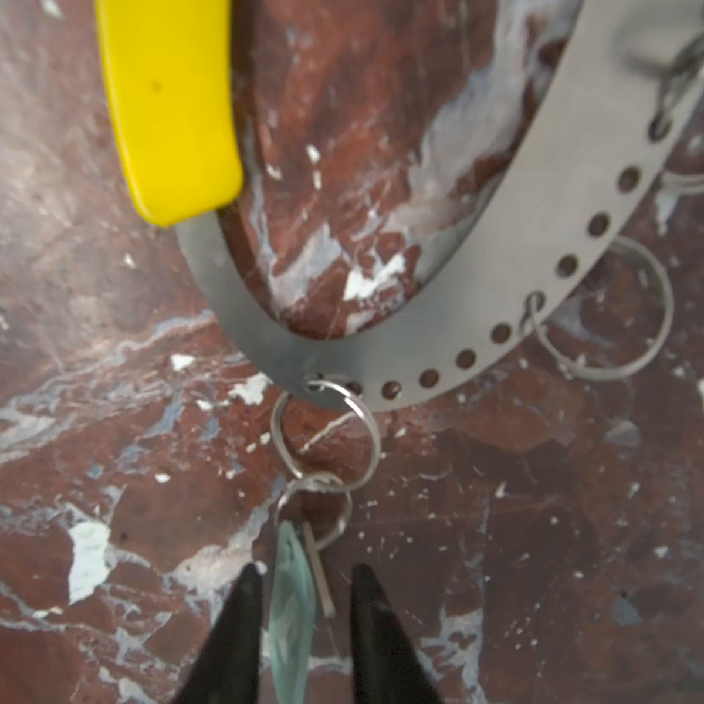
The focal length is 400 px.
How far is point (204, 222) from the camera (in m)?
0.07
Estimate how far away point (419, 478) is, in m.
0.10
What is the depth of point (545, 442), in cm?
9.7
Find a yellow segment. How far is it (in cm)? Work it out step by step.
Location: (165, 40)
Opposite edges: (111, 114), (230, 106)
Size in pixels = √((230 - 111)² + (114 - 106)²) = 119 px
Actual size ≈ 1.7 cm
Depth = focal length · actual size / size in pixels = 400 · 1.7 / 119 = 5.7 cm
